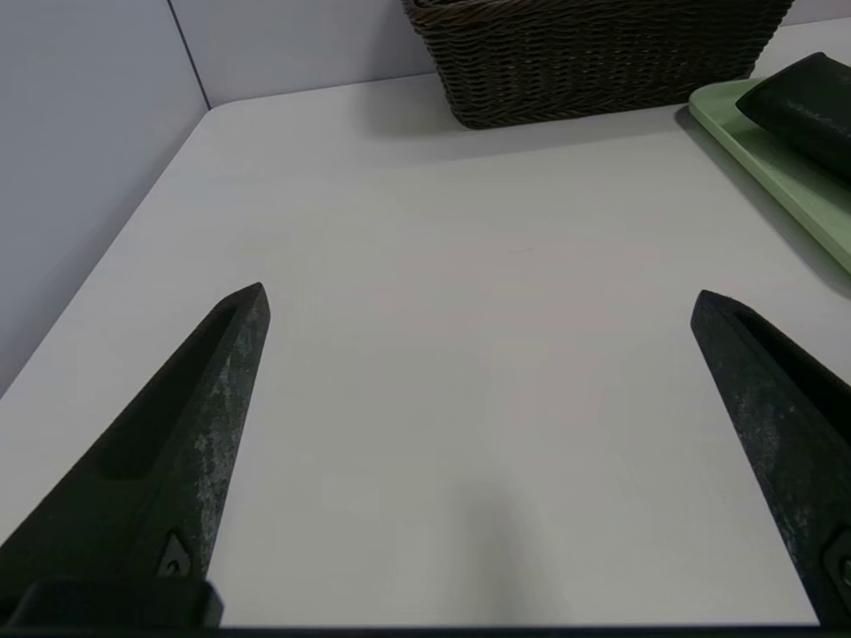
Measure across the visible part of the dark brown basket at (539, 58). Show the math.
True span ≈ 24.4 cm
Edges: (436, 64), (753, 64)
Span in the image = 753 − 436 = 317 px
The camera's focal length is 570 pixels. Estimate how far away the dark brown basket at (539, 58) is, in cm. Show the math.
Distance = focal length × true span / span in the image = 570 × 24.4 / 317 = 43.9 cm
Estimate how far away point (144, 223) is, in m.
0.420
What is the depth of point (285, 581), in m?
0.196
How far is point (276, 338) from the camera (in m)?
0.298
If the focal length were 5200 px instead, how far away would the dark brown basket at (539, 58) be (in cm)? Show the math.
Distance = focal length × true span / span in the image = 5200 × 24.4 / 317 = 400.3 cm
